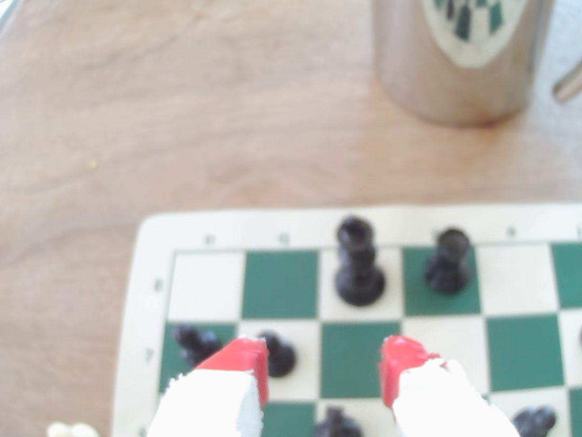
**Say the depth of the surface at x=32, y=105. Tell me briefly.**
Maybe 0.382 m.

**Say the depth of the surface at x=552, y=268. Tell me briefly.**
Maybe 0.261 m.

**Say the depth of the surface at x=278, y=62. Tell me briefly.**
Maybe 0.360 m.

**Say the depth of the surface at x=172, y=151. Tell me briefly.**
Maybe 0.334 m.

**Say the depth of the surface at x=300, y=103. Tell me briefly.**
Maybe 0.339 m.

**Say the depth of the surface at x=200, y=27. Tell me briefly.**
Maybe 0.393 m.

